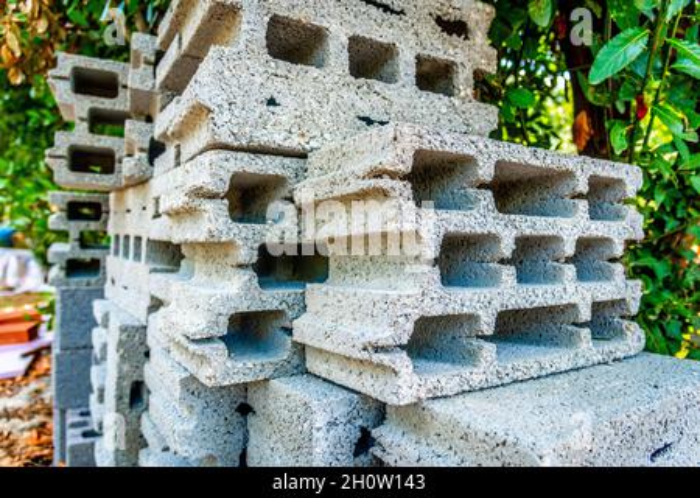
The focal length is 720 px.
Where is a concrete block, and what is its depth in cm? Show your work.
Pixel: (469, 265)
Edges: (307, 290), (640, 234)
Size in the image = √((640 - 307)² + (290 - 234)²) = 338 px
Physical size ≈ 51.5 cm
Depth = focal length × physical size / size in the image = 720 × 51.5 / 338 = 109.7 cm
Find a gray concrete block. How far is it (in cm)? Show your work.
Pixel: (310, 424)
Edges: (249, 420), (377, 425)
Size in the image = √((377 - 249)² + (425 - 420)²) = 128 px
Physical size ≈ 18.8 cm
Depth = focal length × physical size / size in the image = 720 × 18.8 / 128 = 105.8 cm
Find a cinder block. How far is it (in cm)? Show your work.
Pixel: (123, 391)
Edges: (119, 466), (126, 313)
Size in the image = √((126 - 119)² + (466 - 313)²) = 153 px
Physical size ≈ 31.9 cm
Depth = focal length × physical size / size in the image = 720 × 31.9 / 153 = 150.1 cm
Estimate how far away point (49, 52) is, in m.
2.054
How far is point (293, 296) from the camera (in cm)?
114.9
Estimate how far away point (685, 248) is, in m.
1.624
